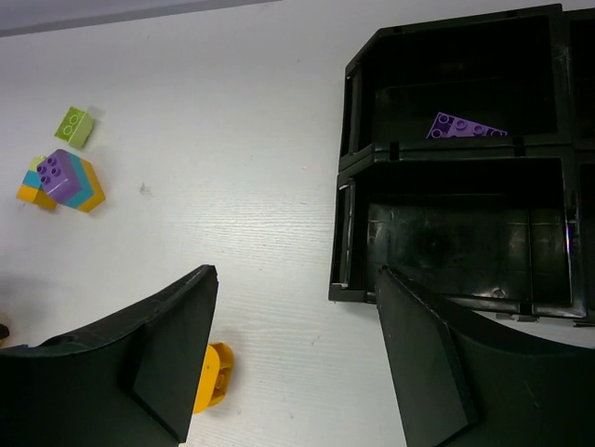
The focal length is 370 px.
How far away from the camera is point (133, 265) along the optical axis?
422 millimetres

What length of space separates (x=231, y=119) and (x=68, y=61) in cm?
30.6

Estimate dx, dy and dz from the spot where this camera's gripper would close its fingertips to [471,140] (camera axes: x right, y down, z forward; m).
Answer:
(0.133, -0.082, 0.124)

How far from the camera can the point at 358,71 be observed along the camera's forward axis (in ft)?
1.179

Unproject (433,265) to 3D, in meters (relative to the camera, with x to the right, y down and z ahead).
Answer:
(0.126, 0.040, 0.330)

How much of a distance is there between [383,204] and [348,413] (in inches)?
7.62

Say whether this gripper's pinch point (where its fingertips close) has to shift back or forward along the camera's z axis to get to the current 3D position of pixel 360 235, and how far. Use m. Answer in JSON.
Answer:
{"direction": "forward", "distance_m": 0.188}

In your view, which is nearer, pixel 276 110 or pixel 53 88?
pixel 276 110

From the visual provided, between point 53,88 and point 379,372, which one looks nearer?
point 379,372

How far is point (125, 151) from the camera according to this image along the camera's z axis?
1.534ft

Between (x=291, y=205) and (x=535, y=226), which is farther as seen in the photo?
(x=291, y=205)

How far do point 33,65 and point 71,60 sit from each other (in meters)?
0.076

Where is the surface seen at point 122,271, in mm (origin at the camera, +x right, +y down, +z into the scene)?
(-200, 57, 424)

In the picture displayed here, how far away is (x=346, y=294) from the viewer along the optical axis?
0.295 meters

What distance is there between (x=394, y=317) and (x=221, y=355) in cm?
26.5

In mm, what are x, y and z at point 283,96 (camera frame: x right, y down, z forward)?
(-13, -145, 424)

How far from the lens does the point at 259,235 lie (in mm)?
389

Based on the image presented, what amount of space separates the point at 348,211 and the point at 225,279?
15.3 cm

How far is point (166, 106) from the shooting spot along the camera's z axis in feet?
1.532

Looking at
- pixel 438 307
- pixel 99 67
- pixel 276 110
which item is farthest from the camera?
pixel 99 67

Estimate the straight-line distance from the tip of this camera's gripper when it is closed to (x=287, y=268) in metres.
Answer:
0.224

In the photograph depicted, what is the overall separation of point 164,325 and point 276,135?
343mm

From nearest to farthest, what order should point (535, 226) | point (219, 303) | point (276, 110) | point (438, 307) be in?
point (438, 307), point (535, 226), point (219, 303), point (276, 110)

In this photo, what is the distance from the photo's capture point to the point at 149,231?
428 millimetres

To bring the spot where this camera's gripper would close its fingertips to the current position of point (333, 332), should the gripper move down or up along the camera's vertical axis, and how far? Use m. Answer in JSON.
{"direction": "down", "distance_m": 0.083}

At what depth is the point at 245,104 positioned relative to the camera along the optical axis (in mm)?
435

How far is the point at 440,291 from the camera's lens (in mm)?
322
